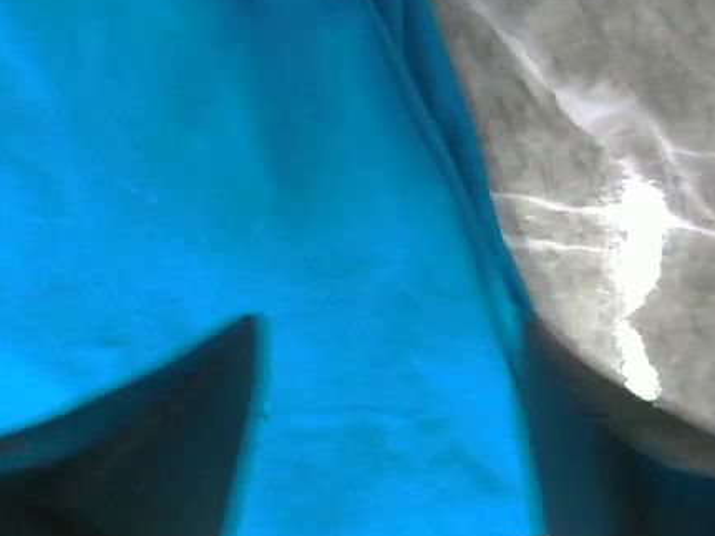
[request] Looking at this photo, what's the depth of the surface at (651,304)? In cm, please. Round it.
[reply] 18
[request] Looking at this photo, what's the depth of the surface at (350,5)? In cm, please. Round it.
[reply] 14
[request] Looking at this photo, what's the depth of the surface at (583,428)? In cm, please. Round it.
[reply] 9
